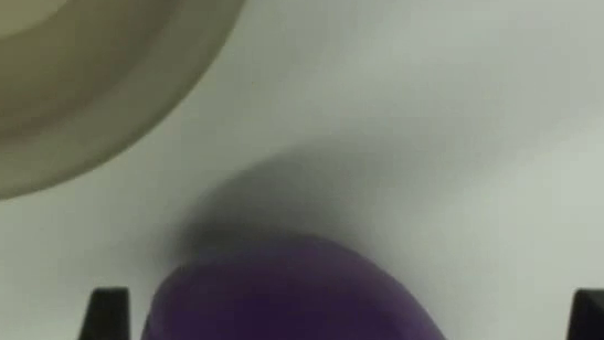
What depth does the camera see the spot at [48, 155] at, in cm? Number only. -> 18.5
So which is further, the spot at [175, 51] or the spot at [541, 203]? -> spot at [541, 203]
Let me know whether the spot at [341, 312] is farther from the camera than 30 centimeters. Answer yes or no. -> no
